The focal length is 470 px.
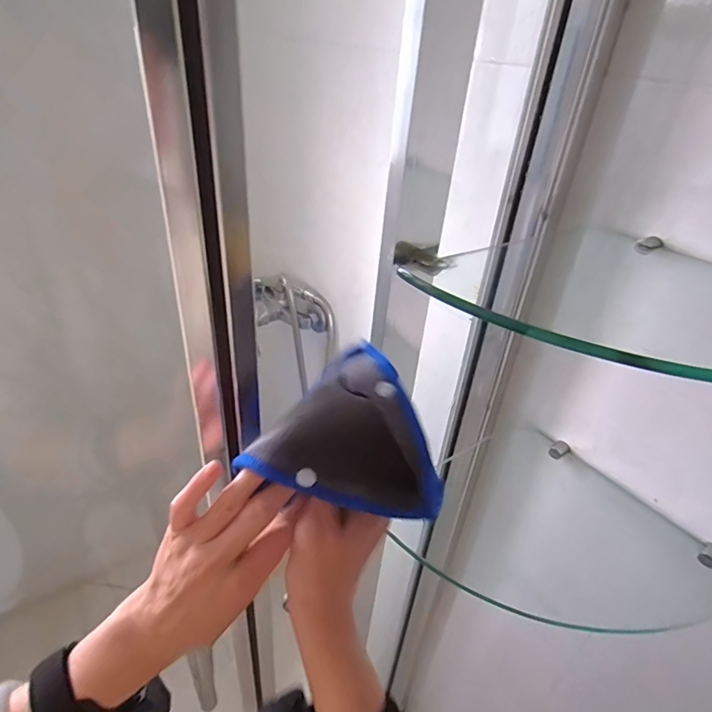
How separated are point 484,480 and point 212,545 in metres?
0.474

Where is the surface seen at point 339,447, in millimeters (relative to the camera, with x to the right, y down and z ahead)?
(-11, 59, 302)

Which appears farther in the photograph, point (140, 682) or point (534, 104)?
point (534, 104)

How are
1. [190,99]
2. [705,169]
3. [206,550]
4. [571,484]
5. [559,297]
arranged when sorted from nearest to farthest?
[190,99], [206,550], [705,169], [559,297], [571,484]

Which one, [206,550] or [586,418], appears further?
[586,418]

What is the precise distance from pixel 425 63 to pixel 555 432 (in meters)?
0.437

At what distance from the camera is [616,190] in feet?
1.440

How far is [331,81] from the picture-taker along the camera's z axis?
0.849 meters

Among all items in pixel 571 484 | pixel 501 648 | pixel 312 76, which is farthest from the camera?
pixel 312 76

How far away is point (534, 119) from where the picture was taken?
0.426 meters

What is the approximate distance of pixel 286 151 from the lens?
904 mm

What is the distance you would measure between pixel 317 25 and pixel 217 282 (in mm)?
701

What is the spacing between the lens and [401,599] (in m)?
0.795

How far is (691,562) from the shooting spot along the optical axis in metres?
0.467

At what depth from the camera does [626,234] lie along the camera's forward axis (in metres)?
0.440

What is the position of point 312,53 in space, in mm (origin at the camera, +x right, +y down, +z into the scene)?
(-75, -519, 814)

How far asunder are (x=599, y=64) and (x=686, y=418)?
33.6 cm

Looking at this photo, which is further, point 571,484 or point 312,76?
point 312,76

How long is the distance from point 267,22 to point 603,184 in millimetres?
610

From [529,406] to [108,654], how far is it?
1.584 ft

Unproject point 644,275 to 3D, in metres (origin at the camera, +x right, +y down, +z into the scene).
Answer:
(0.265, -0.074, 0.435)

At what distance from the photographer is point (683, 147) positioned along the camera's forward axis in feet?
1.276

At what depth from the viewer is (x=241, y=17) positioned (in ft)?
2.371
